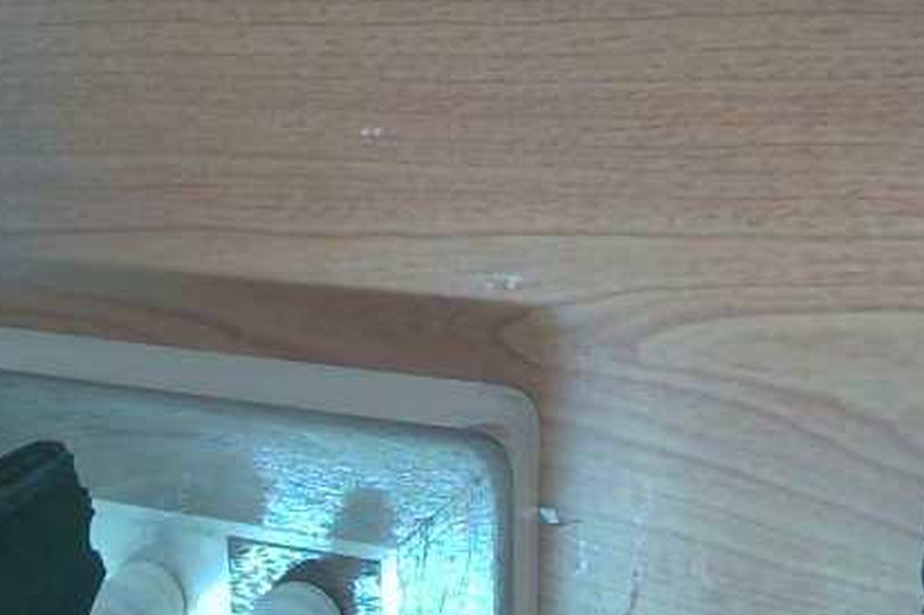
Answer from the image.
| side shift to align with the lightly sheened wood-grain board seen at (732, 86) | right by 3.7 centimeters |
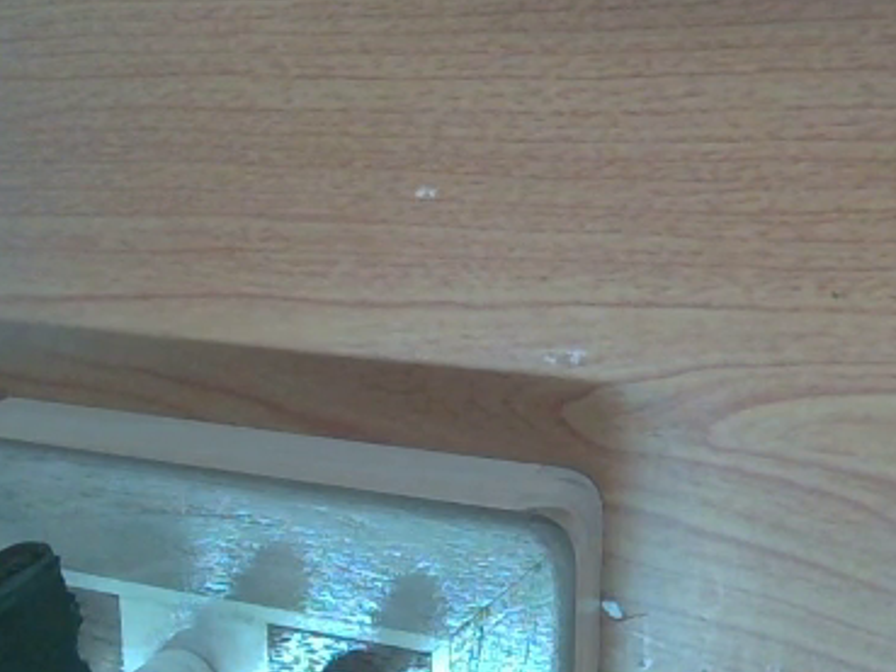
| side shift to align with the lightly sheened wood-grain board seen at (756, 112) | right by 3.4 centimeters |
